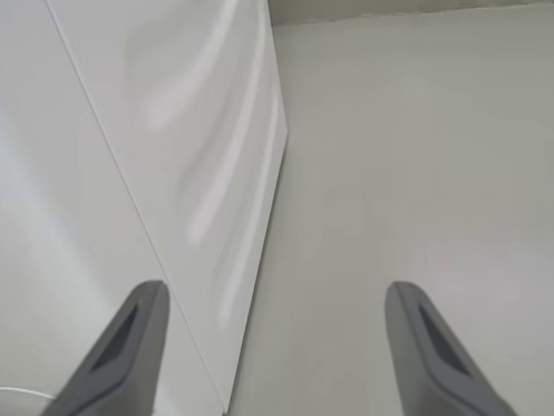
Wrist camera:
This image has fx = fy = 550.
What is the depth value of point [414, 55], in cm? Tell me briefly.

Somewhere near 90.0 centimetres.

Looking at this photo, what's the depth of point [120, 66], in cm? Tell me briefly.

Depth: 27.7 centimetres.

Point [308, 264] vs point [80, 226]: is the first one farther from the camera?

yes

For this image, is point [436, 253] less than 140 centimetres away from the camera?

yes

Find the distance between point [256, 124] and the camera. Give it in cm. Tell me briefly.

Estimated at 57.5 centimetres.

